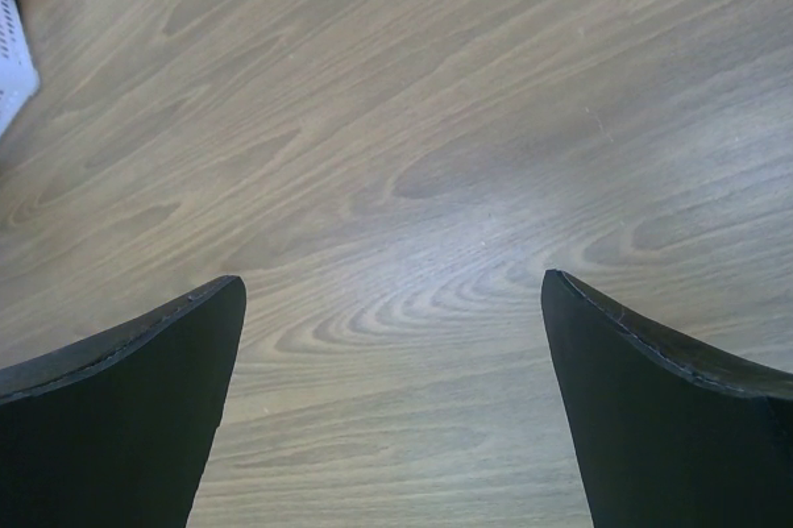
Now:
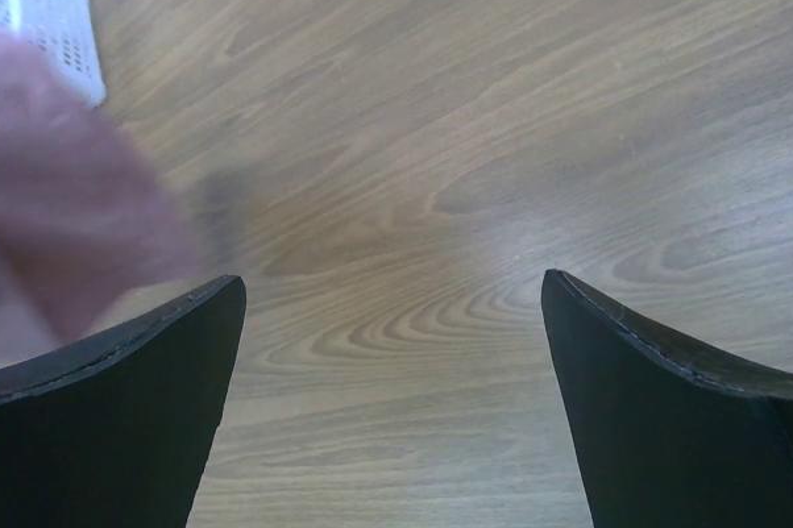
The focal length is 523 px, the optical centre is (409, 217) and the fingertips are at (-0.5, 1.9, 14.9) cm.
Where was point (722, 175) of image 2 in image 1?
[694, 148]
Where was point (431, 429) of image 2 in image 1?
[403, 425]
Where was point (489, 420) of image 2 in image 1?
[462, 413]
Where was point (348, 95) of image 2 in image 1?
[297, 74]
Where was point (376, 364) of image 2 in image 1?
[343, 360]
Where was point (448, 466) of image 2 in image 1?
[423, 461]
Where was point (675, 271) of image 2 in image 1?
[647, 252]
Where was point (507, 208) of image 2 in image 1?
[470, 191]
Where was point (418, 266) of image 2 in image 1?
[381, 256]
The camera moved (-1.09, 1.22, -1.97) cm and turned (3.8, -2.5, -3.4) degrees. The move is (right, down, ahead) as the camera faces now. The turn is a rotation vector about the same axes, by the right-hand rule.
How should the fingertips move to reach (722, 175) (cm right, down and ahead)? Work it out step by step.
Match in image 1: (694, 148)
Lens distortion: small
With the camera's turn undone = (694, 148) rotated by (-3.8, 2.5, 3.4) degrees = (725, 200)
Disparity in y = 200 - 175 = 25 px
Pixels from centre = 200 - 217 = -17 px
Depth = (focal length × move down - pixels from centre × move ahead) / disparity = (523 × 1.22 - (-17) × (-1.97)) / 25 = (638.06 - 33.49) / 25 = 604.57 / 25 = 24.2 cm
Right of the camera ≈ 14.7 cm
Down from the camera ≈ -1.9 cm
Offset = (right, down, depth) - fingertips = (14.7, -1.9, 24.2) - (-0.5, 1.9, 14.9) = (15.2, -3.8, 9.3) cm
Between the fingers? no
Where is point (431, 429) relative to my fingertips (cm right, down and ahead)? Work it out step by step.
Match in image 1: (403, 425)
Lens distortion: small
With the camera's turn undone = (403, 425) rotated by (-3.8, 2.5, 3.4) degrees = (412, 466)
Disparity in y = 466 - 429 = 37 px
Pixels from centre = 466 - 217 = 249 px
Depth = (focal length × move down - pixels from centre × move ahead) / disparity = (523 × 1.22 - 249 × (-1.97)) / 37 = (638.06 - (-490.53)) / 37 = 1128.59 / 37 = 30.5 cm
Right of the camera = (x - centre x) × depth / focal length = (431 - 409) × 30.5 / 523 = 1.3 cm
Down from the camera = (y - centre y) × depth / focal length = (429 - 217) × 30.5 / 523 = 12.4 cm
Offset = (right, down, depth) - fingertips = (1.3, 12.4, 30.5) - (-0.5, 1.9, 14.9) = (1.8, 10.5, 15.6) cm
Between the fingers? no
